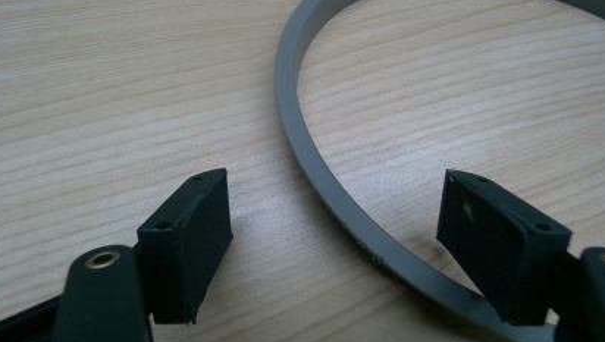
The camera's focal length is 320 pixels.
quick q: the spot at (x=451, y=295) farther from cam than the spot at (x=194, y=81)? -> no
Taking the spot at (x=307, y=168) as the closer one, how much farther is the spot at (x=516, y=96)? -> 4.2 cm
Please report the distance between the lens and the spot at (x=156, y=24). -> 16.2 cm
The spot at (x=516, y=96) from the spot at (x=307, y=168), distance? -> 10.9 cm
